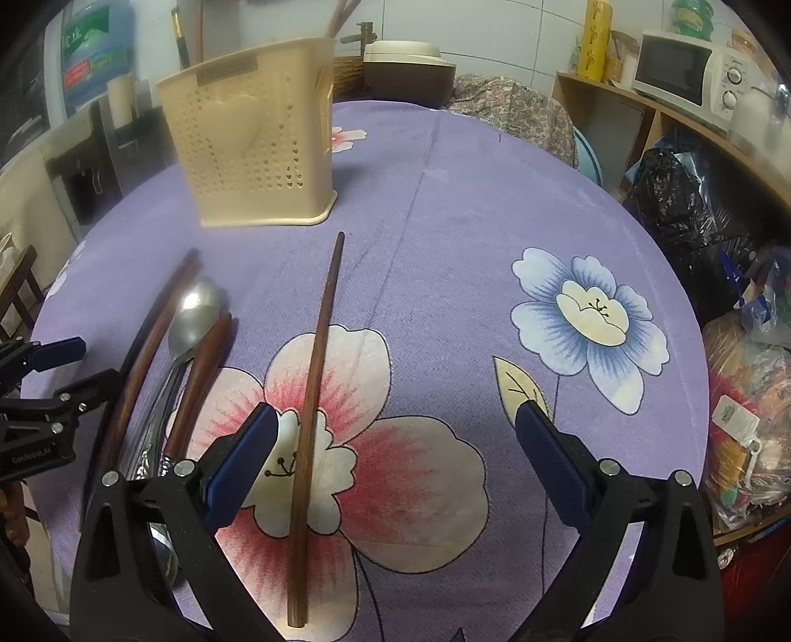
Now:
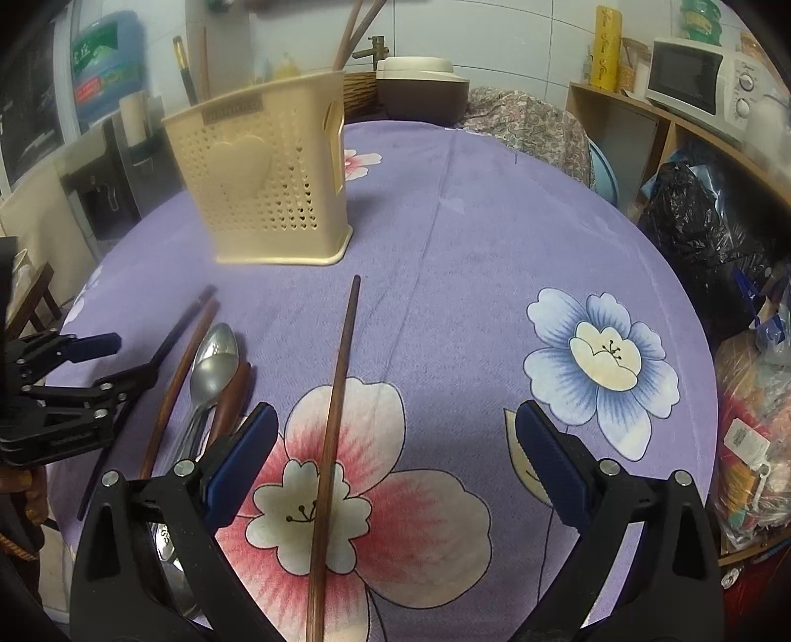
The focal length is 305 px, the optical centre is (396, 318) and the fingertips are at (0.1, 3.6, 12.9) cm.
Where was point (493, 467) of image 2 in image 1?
[484, 415]
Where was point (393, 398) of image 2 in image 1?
[377, 345]
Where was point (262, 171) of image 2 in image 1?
[252, 130]
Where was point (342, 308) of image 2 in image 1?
[326, 262]
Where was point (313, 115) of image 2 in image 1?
[305, 75]
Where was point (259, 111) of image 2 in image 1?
[253, 71]
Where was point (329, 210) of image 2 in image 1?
[316, 170]
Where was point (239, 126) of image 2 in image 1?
[232, 86]
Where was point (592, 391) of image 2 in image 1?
[581, 344]
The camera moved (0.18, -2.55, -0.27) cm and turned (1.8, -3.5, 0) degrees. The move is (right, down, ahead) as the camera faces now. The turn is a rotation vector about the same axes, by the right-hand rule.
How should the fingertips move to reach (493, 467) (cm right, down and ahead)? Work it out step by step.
Match in image 1: (484, 415)
Lens distortion: too large to triangulate
Estimated depth ≈ 13.9 cm
Right of the camera ≈ 5.0 cm
Down from the camera ≈ 7.7 cm
From the fingertips = (right, down, depth) - fingertips = (5.0, 7.7, 13.9) - (0.1, 3.6, 12.9) = (4.9, 4.1, 1.0) cm
Would closing now pinch that exact spot? no
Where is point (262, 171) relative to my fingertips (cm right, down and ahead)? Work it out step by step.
Match in image 1: (252, 130)
Lens distortion: too large to triangulate
Estimated depth ≈ 18.5 cm
Right of the camera ≈ -9.6 cm
Down from the camera ≈ -10.6 cm
From the fingertips = (right, down, depth) - fingertips = (-9.6, -10.6, 18.5) - (0.1, 3.6, 12.9) = (-9.7, -14.2, 5.6) cm
Would closing now pinch that exact spot? no
